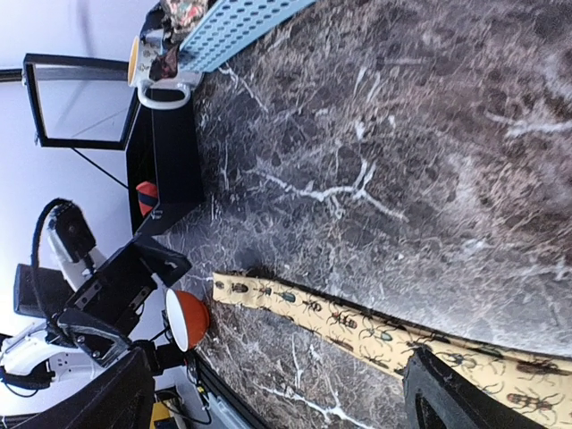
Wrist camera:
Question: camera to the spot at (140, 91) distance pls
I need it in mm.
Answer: I'd say 419 millimeters.

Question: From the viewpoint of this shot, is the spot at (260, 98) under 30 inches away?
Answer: yes

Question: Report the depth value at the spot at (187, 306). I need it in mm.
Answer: Around 491 millimeters.

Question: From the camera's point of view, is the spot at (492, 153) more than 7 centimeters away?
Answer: yes

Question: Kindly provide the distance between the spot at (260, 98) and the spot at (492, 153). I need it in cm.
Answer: Straight line: 26 centimeters.

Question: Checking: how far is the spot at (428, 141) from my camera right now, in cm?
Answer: Looks like 18 centimeters.

